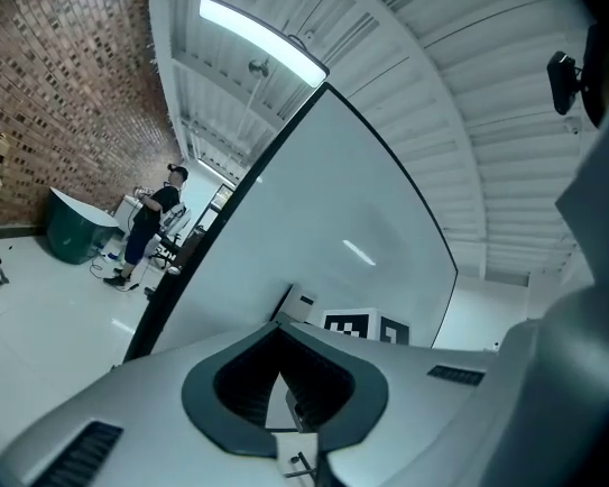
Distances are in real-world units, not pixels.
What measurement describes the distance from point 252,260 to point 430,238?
72.1 centimetres

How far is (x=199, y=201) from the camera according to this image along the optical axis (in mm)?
4143

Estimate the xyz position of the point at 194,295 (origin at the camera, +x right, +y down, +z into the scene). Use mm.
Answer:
(-188, 94, 252)

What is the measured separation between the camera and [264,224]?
1.014 feet

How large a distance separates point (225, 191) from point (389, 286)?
4.983 m

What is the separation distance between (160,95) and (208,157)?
260.1 centimetres

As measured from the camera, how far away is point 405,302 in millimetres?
573

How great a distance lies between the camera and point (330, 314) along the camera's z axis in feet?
0.628

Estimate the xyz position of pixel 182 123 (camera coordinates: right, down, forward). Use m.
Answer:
(-2.469, -2.488, 2.485)

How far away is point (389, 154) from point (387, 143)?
5.105 feet

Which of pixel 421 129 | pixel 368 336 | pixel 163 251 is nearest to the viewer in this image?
pixel 368 336

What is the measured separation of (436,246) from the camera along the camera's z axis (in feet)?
2.281

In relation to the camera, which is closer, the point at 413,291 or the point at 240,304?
the point at 240,304

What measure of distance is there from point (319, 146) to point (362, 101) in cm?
160.0

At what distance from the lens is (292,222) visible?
0.338m

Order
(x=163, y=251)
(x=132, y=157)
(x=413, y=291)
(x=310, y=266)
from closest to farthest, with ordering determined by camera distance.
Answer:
1. (x=310, y=266)
2. (x=413, y=291)
3. (x=132, y=157)
4. (x=163, y=251)

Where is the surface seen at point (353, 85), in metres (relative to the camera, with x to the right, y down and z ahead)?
(0.509, -1.448, 1.209)

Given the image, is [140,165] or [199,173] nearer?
[140,165]

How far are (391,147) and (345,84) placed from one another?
2.769 ft

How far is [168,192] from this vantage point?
4.946ft

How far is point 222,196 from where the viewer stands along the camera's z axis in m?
4.454

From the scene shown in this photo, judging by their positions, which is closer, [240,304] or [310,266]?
[240,304]

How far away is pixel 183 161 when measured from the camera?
146.96 inches
